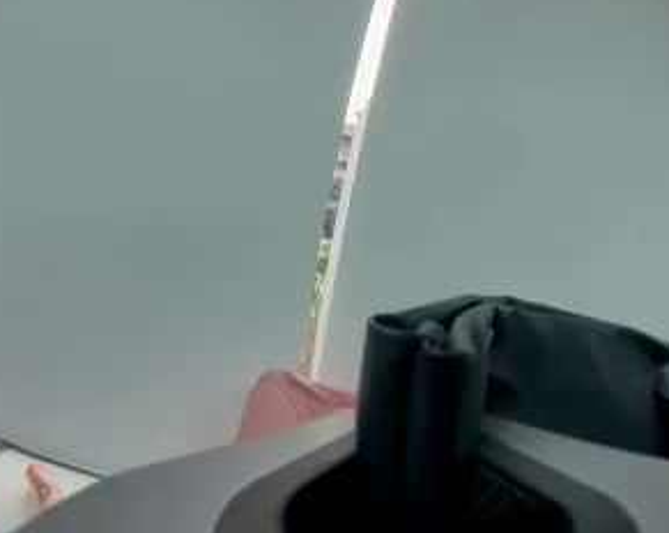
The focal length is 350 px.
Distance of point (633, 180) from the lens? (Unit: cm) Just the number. 74.8
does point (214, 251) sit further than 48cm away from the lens yes
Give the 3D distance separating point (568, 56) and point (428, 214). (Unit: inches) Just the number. 24.3
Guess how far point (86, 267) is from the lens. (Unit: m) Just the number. 0.667
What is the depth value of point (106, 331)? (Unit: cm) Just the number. 68.4
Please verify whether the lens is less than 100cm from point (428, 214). yes
